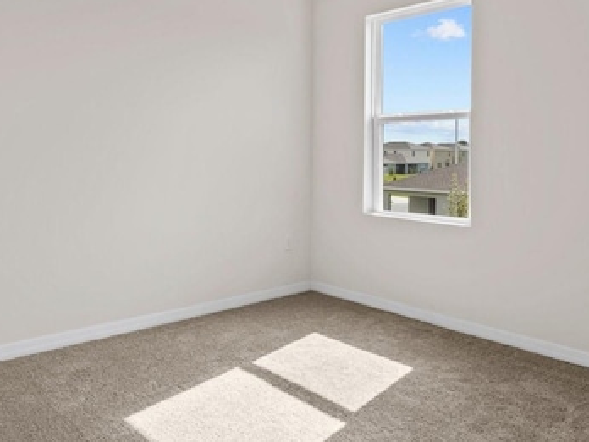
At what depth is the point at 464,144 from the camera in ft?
12.2

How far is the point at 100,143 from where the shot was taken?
3.35 meters

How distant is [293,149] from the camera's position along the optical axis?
176 inches

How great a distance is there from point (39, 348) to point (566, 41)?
334 centimetres

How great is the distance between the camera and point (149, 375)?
2.96 m

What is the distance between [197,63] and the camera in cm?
376

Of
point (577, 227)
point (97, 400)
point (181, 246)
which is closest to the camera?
point (97, 400)

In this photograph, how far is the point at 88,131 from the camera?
3288 millimetres

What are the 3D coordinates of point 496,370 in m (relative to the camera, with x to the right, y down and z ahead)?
(1.04, 0.75, 3.12)

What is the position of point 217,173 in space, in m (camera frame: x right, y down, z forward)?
(-0.54, -0.34, 3.99)

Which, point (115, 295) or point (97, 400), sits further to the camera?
point (115, 295)

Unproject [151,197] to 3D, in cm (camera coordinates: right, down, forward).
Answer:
(-92, -16, 364)

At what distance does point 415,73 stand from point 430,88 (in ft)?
0.58

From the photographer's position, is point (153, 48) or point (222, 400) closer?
point (222, 400)

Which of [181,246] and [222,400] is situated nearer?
[222,400]

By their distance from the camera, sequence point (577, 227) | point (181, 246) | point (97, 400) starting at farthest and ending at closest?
1. point (181, 246)
2. point (577, 227)
3. point (97, 400)

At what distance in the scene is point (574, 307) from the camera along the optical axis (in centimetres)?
323

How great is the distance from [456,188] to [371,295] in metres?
1.00

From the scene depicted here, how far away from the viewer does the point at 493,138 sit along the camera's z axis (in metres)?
3.47

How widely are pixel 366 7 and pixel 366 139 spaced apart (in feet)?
3.16

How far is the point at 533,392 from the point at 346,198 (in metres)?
1.94

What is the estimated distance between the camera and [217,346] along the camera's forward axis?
3394 millimetres

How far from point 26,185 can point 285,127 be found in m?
1.98
